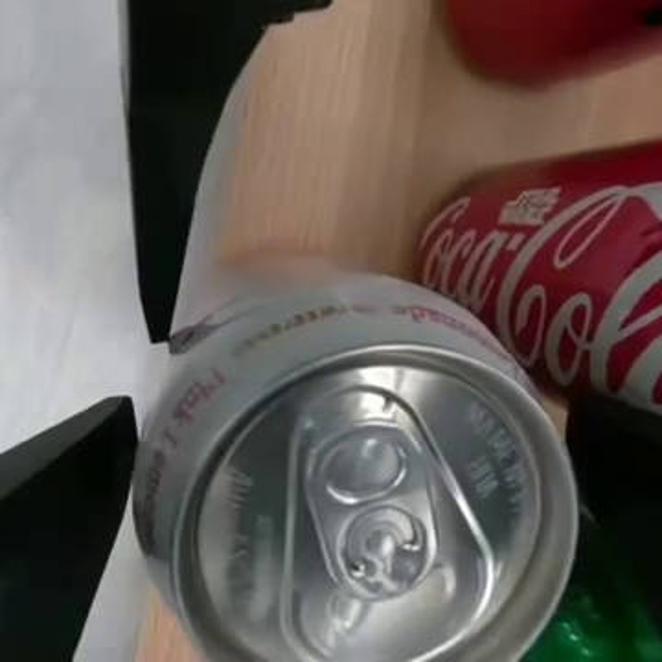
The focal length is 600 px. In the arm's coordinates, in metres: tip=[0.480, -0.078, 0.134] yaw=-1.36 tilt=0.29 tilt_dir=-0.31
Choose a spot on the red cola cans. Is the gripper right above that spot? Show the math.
Red cola cans: at (626, 260)
Spot straight below the gripper: (351, 434)
Offset right in the image ≈ 0.044 m
Offset up in the image ≈ 0.032 m
Image right, in the arm's axes = (cos(yaw), sin(yaw)) = (cos(-1.36), sin(-1.36)) = (0.209, -0.978)
Image up, in the arm's axes = (-sin(yaw), cos(yaw)) = (0.978, 0.209)
Move = offset right × image right + offset up × image up = 0.044 × (0.209, -0.978) + 0.032 × (0.978, 0.209) = (0.040, -0.036) m
Target = tip + move = (0.480, -0.078) + (0.040, -0.036) = (0.520, -0.114) m
Length of the move = √(0.040² + (-0.036)²) = 0.054 m
Lined up (within 0.02 m)? 0.054 ≥ 0.02, so no
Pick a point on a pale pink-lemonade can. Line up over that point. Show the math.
Pale pink-lemonade can: at (350, 482)
Spot straight below the gripper: (351, 434)
Offset right in the image ≈ -0.006 m
Offset up in the image ≈ 0.000 m
Image right, in the arm's axes = (cos(yaw), sin(yaw)) = (cos(-1.36), sin(-1.36)) = (0.209, -0.978)
Image up, in the arm's axes = (-sin(yaw), cos(yaw)) = (0.978, 0.209)
Move = offset right × image right + offset up × image up = -0.006 × (0.209, -0.978) + 0.000 × (0.978, 0.209) = (-0.001, 0.006) m
Target = tip + move = (0.480, -0.078) + (-0.001, 0.006) = (0.479, -0.072) m
Length of the move = √((-0.001)² + 0.006²) = 0.006 m
Lined up to begin with (within 0.02 m)? 0.006 < 0.02, so yes
